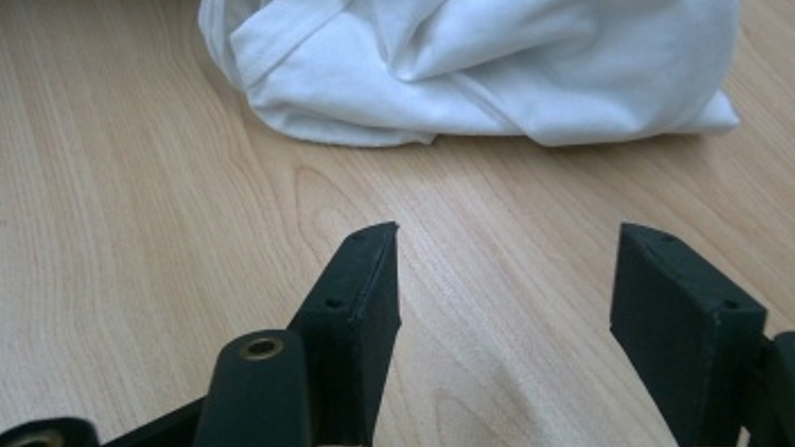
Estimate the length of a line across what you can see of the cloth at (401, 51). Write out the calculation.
Real span ≈ 19.2 cm
Edge pixels: (211, 51), (730, 51)
Apparent span = 730 - 211 = 519 px
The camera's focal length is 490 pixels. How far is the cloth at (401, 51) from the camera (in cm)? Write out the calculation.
Depth = focal length × real span / apparent span = 490 × 19.2 / 519 = 18.1 cm
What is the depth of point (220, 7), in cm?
18.3
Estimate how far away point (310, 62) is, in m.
0.18
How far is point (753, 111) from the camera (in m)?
0.22
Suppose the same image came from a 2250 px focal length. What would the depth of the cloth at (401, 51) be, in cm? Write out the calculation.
Depth = focal length × real span / apparent span = 2250 × 19.2 / 519 = 83.2 cm
